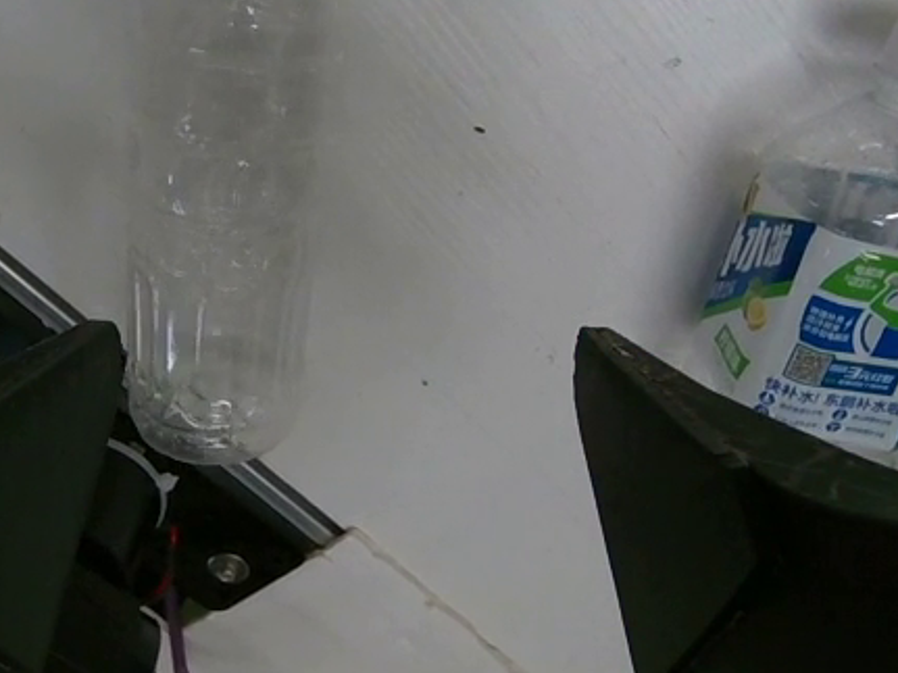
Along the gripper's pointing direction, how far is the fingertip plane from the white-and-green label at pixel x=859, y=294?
57 mm
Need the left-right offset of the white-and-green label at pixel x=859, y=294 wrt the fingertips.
right: 145 mm
